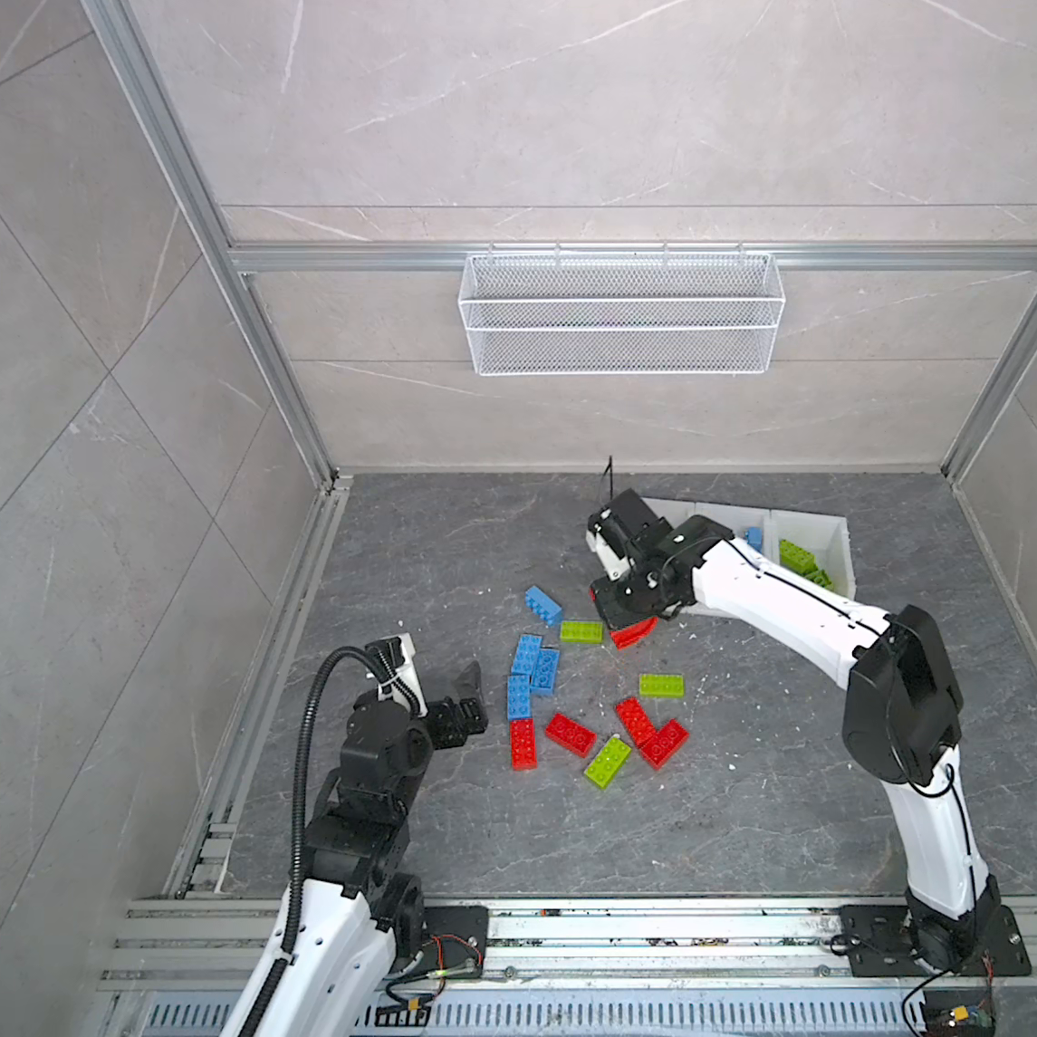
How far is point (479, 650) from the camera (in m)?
0.997
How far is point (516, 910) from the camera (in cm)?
78.4
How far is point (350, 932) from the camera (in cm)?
54.8
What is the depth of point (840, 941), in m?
0.758
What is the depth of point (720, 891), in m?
0.789
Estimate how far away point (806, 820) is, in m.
0.843
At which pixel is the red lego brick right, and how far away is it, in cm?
(664, 742), 88.7 cm
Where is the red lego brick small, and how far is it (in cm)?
(574, 736), 89.1 cm
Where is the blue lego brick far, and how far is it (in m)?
(547, 609), 1.011 m
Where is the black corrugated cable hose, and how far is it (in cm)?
(357, 650), 62.6 cm
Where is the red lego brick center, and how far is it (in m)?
(631, 713), 0.911 m
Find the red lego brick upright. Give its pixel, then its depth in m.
(523, 735), 0.894 m
